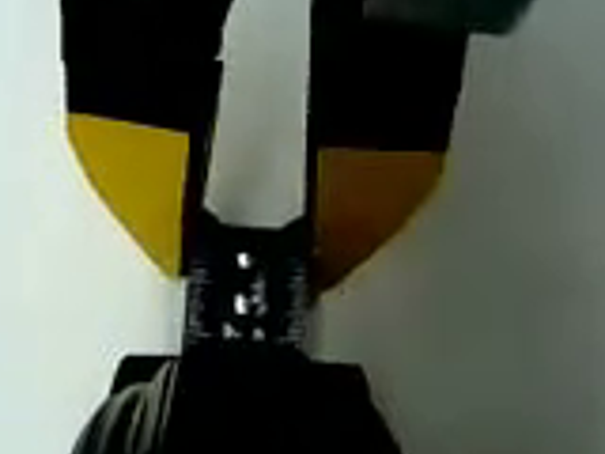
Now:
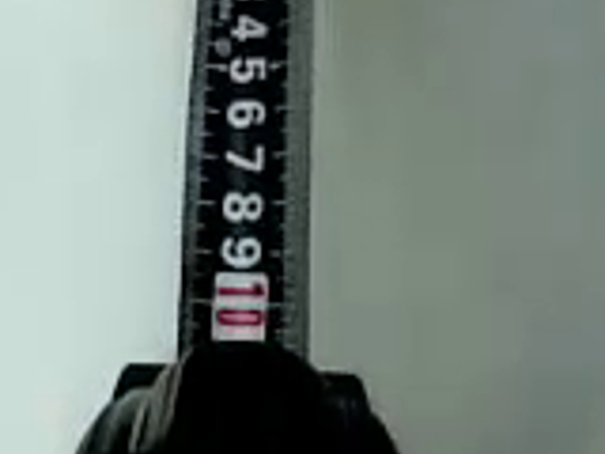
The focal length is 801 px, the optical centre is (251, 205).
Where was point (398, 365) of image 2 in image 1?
[404, 361]
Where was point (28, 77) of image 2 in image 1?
[32, 77]
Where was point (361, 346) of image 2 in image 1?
[362, 344]
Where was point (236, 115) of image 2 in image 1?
moved
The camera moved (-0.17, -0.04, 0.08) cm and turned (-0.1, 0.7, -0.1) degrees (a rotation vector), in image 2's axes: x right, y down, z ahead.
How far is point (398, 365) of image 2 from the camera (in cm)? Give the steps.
In image 1: (404, 361)
Lens distortion: small
Without the rotation = (404, 361) rotated by (0.1, -0.7, 0.1) degrees = (394, 359)
Disparity in y = 359 − 365 = -6 px, too small to triangulate
Depth by eye ≈ 15.8 cm
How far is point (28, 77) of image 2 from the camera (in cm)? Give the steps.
In image 1: (32, 77)
Lens distortion: too large to triangulate
Depth by eye ≈ 17.5 cm
